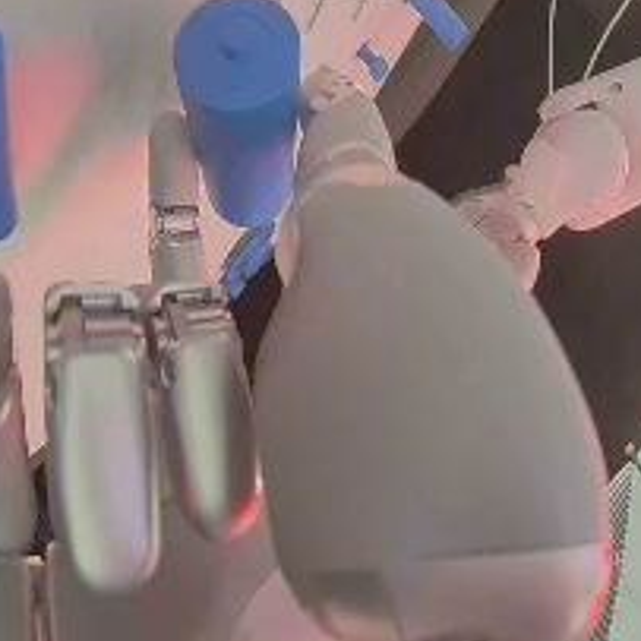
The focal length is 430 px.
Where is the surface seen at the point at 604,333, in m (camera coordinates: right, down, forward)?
(0.752, 0.051, 1.010)

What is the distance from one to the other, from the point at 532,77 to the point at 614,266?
52.1 cm

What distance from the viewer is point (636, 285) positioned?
0.952m

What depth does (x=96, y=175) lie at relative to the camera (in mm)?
137

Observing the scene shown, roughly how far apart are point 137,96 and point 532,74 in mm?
768

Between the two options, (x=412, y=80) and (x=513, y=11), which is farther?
(x=513, y=11)

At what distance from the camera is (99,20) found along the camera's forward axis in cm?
9.1

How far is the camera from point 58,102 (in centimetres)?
9.9

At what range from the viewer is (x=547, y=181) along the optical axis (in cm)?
37.1

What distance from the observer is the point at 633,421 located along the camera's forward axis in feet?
3.411

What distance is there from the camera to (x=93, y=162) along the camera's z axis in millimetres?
131

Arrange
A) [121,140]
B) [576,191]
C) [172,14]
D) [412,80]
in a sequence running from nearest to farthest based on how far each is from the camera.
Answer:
[172,14]
[121,140]
[576,191]
[412,80]

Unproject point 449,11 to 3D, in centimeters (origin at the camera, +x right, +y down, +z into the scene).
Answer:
(8.4, -14.9, 22.9)

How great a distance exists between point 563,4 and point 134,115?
76.1cm

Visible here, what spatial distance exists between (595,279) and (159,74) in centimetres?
114.8

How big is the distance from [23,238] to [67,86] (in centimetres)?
5.3

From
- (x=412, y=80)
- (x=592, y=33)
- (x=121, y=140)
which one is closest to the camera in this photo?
(x=121, y=140)

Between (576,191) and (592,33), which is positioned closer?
(576,191)

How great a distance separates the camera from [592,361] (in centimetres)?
104.1

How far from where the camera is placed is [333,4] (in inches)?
7.17

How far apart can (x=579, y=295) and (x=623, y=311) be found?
0.132m

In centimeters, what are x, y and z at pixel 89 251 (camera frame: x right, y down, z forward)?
(-10.1, -2.2, 16.9)

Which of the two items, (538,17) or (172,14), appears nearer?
(172,14)
